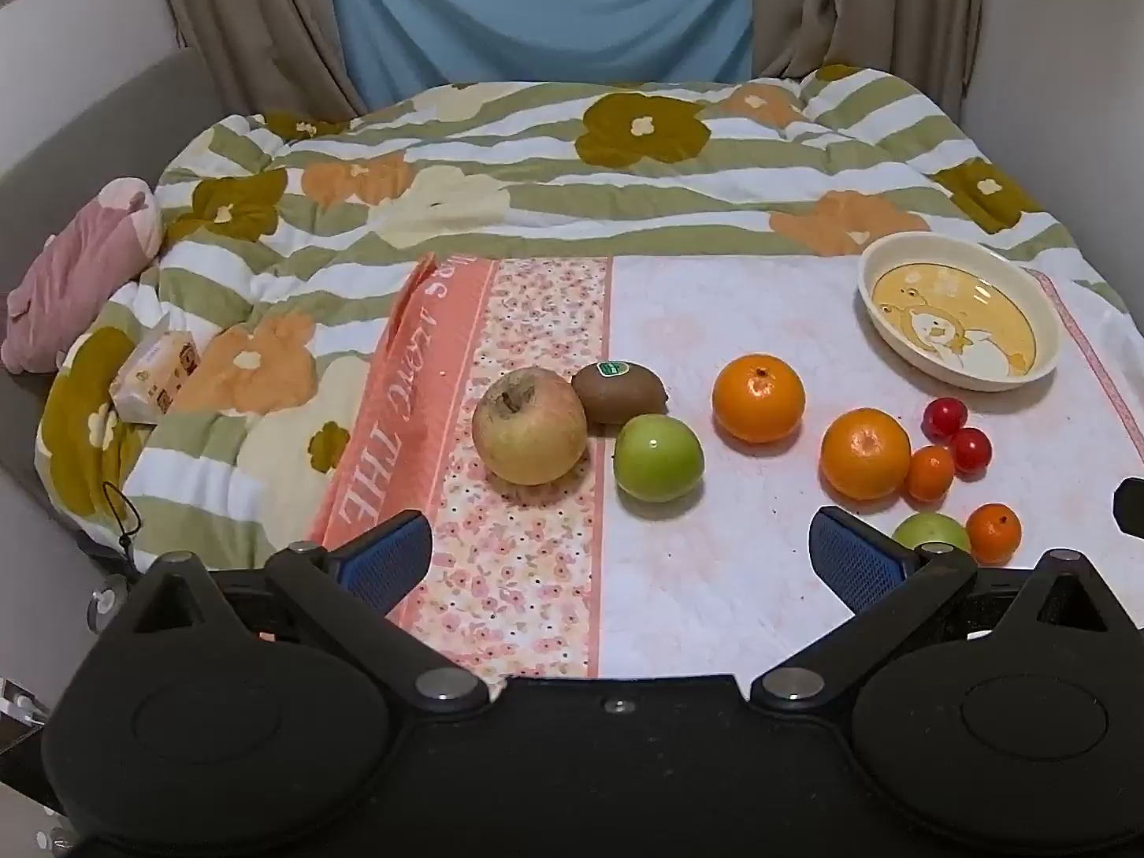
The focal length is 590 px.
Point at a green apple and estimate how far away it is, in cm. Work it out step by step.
Location: (659, 458)
Endpoints: (613, 458), (703, 458)
Apparent span = 703 - 613 = 90 px
Actual span ≈ 5.4 cm
Distance from the camera = focal length * actual span / apparent span = 590 * 5.4 / 90 = 35.4 cm
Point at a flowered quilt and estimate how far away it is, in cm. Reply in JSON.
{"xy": [552, 165], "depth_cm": 102.6}
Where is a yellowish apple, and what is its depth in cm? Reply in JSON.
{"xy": [530, 427], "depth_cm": 33.8}
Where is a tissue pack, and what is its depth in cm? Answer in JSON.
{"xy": [154, 370], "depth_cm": 62.2}
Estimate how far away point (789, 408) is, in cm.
36.5
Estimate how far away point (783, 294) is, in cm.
49.6
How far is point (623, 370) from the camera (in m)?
0.39
